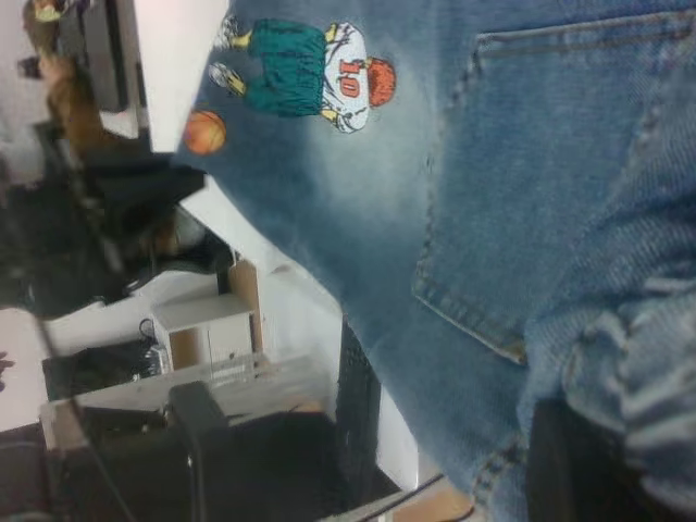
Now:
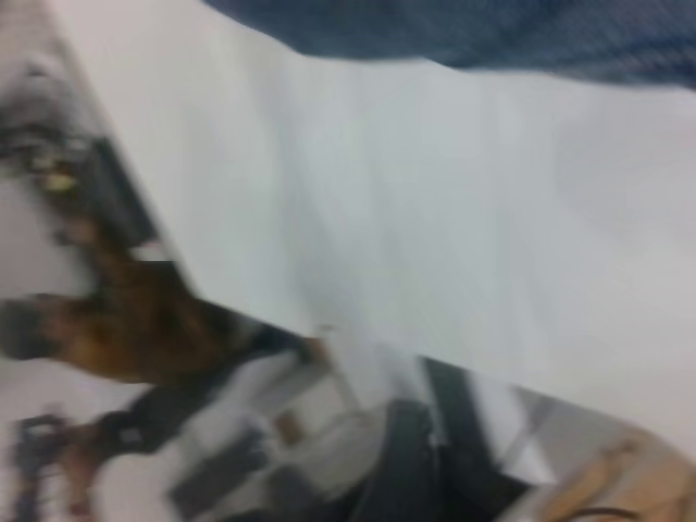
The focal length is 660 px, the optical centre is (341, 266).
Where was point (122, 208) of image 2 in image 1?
[110, 70]
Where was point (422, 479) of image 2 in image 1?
on the gripper
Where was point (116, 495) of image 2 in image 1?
out of view
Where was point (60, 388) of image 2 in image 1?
out of view
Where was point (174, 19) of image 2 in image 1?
out of view
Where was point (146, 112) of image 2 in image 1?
out of view
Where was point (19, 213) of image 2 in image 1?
out of view
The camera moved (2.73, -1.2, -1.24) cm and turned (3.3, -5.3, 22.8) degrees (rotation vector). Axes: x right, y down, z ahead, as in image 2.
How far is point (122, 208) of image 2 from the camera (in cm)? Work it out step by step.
In image 1: (110, 70)
Lens distortion: small
With the camera's turn undone = (110, 70) rotated by (-3.3, 5.3, -22.8) degrees = (130, 203)
Shift in x = 130 − 122 = 8 px, too small to triangulate
Depth ≈ 179.9 cm
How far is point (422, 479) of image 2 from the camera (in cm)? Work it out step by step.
In image 1: it moves with the camera, so can't triangulate
Depth ≈ 9.5 cm
